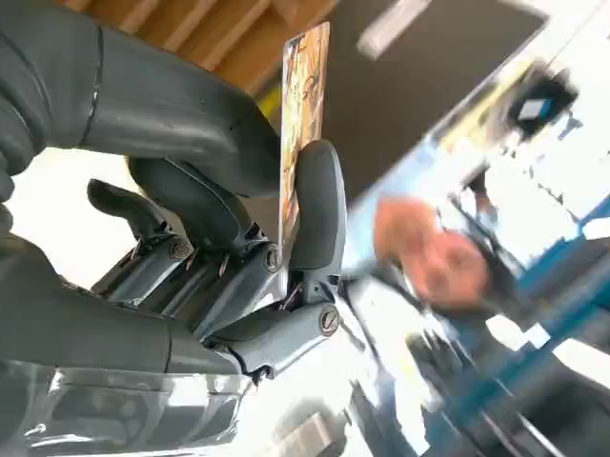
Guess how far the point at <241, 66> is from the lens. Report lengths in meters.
0.286 m
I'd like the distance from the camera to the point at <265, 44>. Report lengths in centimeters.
28.4 cm
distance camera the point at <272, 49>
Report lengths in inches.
11.2 in
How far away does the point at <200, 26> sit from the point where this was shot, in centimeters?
26.6 cm
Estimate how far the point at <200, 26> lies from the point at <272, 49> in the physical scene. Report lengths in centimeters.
4.9 cm
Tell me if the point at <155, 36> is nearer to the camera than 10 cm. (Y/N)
N
